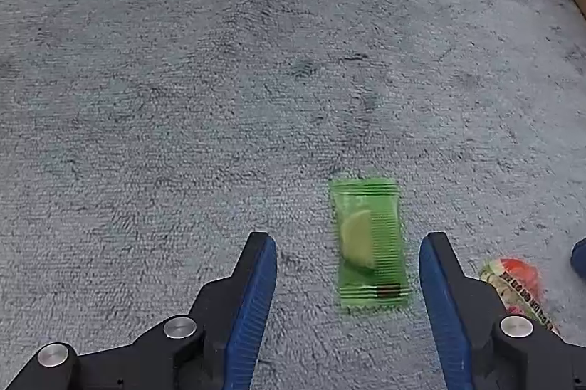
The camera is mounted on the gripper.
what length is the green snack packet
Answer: 46mm
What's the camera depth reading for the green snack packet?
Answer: 151mm
